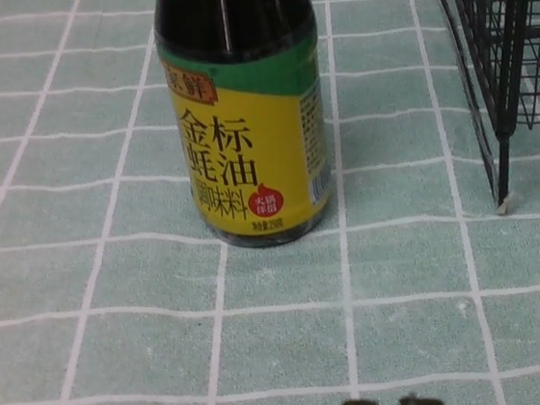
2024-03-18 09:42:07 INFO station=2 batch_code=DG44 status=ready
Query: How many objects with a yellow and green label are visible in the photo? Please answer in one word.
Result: One
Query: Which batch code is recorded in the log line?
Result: The recorded batch code is DG44.
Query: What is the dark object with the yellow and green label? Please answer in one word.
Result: Bottle
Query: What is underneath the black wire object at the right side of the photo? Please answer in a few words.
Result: A green cloth with white lines
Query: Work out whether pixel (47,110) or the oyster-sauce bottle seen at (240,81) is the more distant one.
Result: pixel (47,110)
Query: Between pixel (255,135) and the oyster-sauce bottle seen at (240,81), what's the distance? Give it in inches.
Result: 0.9 in
